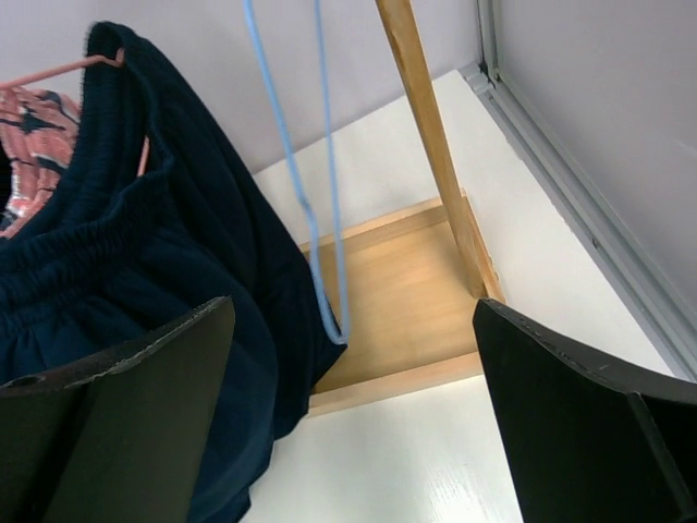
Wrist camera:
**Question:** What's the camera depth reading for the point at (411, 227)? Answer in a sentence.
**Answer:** It's about 61.8 cm away.

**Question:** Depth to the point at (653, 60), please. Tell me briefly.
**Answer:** Close to 38.9 cm.

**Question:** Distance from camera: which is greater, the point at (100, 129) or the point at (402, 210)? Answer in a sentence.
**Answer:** That would be the point at (402, 210).

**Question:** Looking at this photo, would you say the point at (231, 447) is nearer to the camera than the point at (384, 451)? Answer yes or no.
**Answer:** Yes

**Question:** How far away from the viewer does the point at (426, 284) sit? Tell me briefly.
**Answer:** Depth: 59.2 cm.

